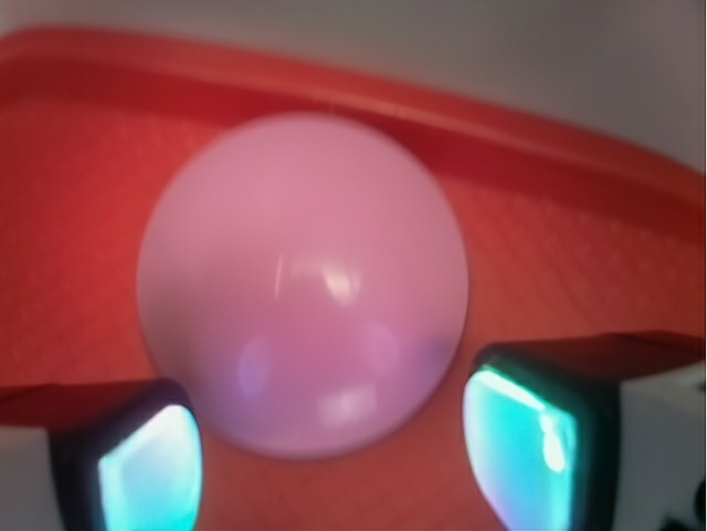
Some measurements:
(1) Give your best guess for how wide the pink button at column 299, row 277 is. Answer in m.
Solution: approx. 0.066 m
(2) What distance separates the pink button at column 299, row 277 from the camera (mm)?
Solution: approx. 73 mm
